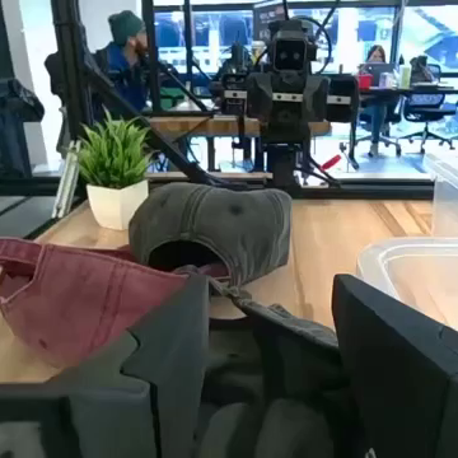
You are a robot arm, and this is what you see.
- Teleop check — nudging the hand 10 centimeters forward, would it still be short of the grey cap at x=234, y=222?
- yes
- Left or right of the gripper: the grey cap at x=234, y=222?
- Left, I think.
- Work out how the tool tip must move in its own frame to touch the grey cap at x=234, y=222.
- The gripper should go 1.6 centimeters to the left, 6.8 centimeters down and 25.4 centimeters forward.
